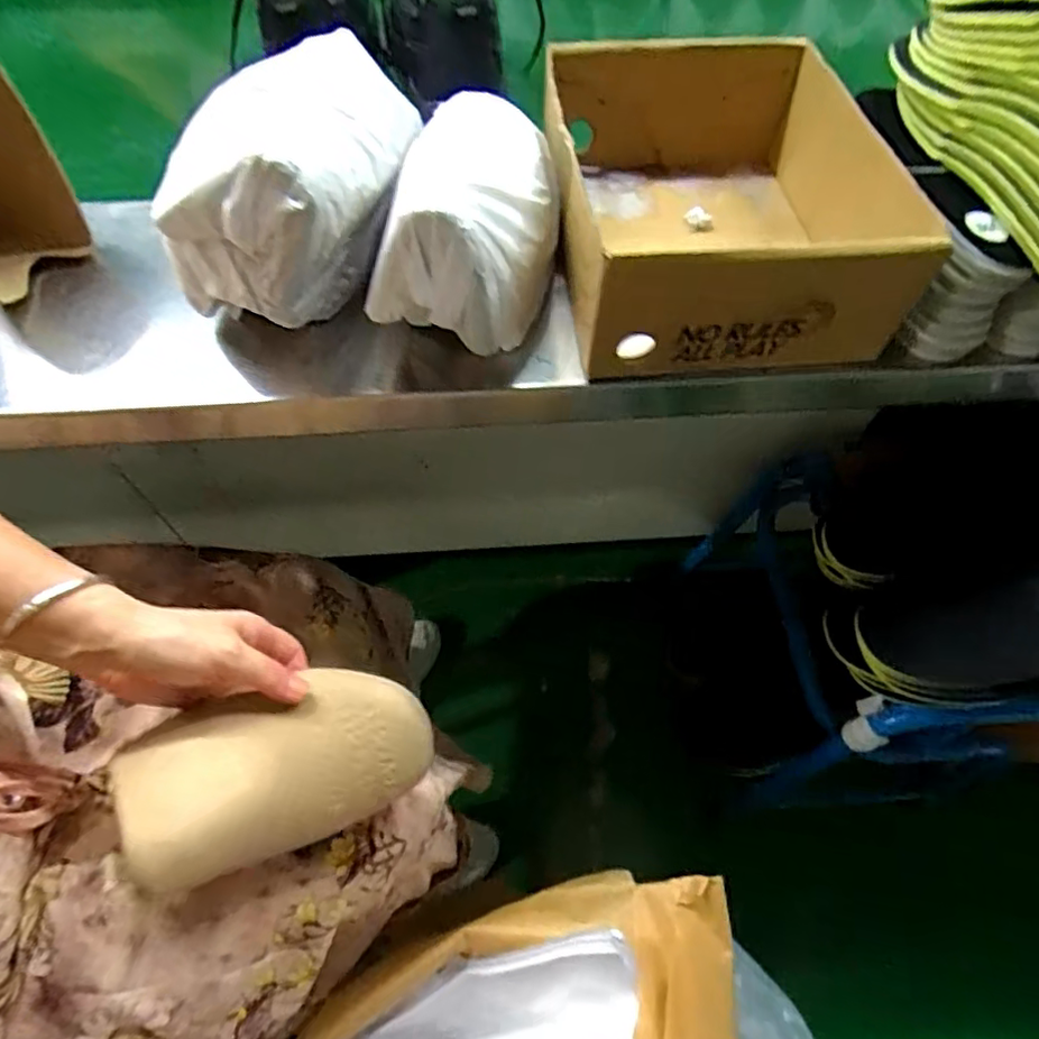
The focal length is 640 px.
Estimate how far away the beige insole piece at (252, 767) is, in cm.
40.5
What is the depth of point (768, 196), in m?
0.438
